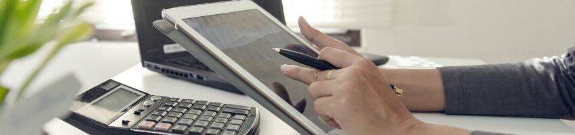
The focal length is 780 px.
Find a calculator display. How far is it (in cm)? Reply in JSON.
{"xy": [109, 105], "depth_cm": 80.8}
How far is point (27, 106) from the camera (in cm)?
47.0
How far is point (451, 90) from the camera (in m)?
0.889
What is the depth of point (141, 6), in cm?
105.3
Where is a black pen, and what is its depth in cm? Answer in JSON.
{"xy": [318, 64], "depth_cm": 77.8}
